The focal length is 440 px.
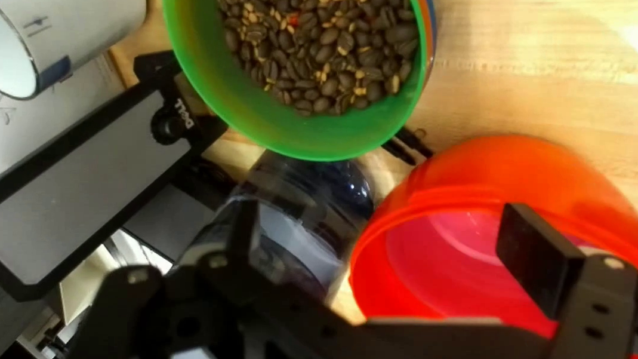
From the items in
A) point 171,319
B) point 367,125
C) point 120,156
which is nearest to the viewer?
point 171,319

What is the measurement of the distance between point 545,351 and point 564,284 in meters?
0.056

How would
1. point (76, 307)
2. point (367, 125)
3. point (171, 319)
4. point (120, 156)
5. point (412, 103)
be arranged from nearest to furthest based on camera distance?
point (171, 319) < point (412, 103) < point (367, 125) < point (120, 156) < point (76, 307)

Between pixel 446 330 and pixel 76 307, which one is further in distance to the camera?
pixel 76 307

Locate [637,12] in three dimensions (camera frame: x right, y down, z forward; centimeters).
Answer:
(12.6, -6.6, 17.8)

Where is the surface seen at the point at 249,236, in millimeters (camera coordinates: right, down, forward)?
(-20, 17, 128)

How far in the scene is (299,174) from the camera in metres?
0.268

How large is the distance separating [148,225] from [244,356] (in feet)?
0.805

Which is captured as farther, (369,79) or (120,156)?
(120,156)

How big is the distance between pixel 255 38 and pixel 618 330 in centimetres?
18.7

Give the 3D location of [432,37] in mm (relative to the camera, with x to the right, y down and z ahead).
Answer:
(45, -57, 176)

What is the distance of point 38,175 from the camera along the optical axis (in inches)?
8.63

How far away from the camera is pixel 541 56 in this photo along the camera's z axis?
0.665 feet

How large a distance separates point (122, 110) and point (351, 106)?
134 millimetres

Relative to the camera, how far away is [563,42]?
0.195m

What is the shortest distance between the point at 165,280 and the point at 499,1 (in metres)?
0.179

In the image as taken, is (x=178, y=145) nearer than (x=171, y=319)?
No

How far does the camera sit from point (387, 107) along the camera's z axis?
0.203m

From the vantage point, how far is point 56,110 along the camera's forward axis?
29.6cm

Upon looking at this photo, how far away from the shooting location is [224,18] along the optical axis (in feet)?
0.717

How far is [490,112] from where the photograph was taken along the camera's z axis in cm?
23.0

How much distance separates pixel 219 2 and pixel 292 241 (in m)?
0.129

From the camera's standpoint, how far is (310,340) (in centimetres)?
8.1
